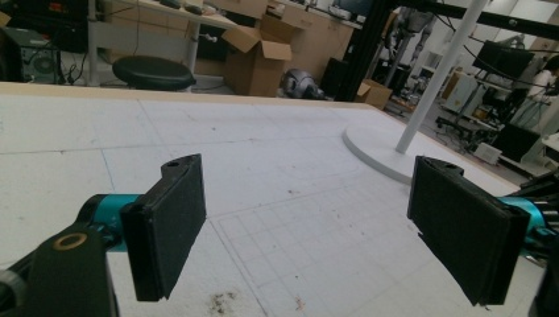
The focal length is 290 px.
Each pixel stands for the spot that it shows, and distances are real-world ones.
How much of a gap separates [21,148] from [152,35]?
1.96 meters

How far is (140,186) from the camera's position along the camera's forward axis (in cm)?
26.9

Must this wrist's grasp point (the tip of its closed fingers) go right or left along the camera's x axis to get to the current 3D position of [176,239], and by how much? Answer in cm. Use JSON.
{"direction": "left", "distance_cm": 3.7}

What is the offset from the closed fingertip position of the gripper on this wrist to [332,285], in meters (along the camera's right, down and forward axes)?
(0.034, 0.096, 0.118)

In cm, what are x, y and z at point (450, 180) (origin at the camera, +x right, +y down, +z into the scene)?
(5.0, 0.6, 8.3)

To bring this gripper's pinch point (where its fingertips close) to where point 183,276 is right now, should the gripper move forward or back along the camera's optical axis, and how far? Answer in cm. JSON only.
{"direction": "forward", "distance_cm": 8.9}

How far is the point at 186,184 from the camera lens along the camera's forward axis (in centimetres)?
8.3

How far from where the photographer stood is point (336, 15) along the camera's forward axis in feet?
10.93

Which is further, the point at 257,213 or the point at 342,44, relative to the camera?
the point at 342,44

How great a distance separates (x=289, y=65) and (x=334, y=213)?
2.96 m

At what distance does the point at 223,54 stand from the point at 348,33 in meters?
1.64

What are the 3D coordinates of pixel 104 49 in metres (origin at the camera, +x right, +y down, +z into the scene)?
(-1.248, -0.777, 2.027)

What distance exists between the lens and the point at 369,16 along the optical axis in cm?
144.7

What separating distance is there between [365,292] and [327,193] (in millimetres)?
135

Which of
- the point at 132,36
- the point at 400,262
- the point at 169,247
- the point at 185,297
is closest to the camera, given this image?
the point at 169,247

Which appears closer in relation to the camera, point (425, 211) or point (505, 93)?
point (425, 211)

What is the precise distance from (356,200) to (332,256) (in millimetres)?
113

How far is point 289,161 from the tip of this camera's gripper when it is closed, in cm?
27.8

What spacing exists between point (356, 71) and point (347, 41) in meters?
2.20

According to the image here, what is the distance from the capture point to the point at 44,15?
6.434 ft

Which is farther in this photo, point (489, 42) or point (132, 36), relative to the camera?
point (489, 42)

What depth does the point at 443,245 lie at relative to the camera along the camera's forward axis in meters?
0.09

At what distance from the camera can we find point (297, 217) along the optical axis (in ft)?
0.97

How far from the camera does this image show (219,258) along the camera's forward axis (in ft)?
0.74

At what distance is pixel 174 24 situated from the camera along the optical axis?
2.10 m

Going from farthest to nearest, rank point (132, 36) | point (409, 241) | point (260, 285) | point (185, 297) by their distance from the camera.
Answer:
1. point (132, 36)
2. point (409, 241)
3. point (260, 285)
4. point (185, 297)

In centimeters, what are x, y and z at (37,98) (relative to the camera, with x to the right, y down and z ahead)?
(-30.3, -7.5, 35.5)
